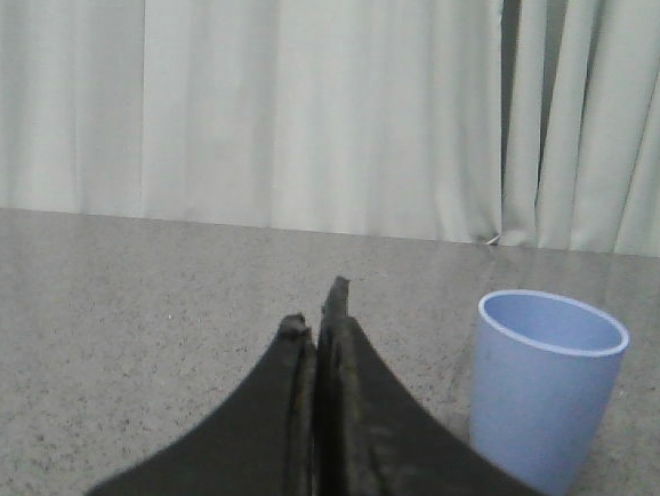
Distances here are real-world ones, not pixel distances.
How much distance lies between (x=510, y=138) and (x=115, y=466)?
0.658 meters

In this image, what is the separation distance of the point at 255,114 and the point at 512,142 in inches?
14.26

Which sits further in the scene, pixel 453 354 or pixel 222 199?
pixel 222 199

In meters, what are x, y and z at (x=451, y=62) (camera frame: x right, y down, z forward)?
(0.164, -0.251, 0.752)

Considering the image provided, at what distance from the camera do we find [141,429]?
1.185 feet

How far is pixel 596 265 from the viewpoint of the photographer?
79.0cm

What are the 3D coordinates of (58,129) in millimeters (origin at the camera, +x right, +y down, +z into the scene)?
(-374, -163, 769)

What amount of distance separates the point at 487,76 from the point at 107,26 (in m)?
0.504

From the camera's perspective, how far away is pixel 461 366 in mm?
478

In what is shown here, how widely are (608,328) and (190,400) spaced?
0.891 feet

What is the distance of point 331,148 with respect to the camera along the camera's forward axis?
790 mm

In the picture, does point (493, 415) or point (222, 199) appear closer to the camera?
point (493, 415)

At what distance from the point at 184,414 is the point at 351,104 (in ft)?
1.686

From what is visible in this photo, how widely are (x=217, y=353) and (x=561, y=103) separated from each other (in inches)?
23.34

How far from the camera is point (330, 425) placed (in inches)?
3.72

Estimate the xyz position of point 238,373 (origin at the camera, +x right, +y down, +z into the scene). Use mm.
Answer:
(-71, 96, 435)

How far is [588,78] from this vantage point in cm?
78.6

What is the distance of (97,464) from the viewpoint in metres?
0.328

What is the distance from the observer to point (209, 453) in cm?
6.7

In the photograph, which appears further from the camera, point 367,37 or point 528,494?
point 367,37

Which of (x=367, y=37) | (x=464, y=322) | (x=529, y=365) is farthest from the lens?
(x=367, y=37)

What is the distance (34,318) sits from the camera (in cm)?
49.2

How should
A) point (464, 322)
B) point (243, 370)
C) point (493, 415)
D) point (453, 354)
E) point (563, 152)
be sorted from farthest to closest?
point (563, 152) → point (464, 322) → point (453, 354) → point (243, 370) → point (493, 415)
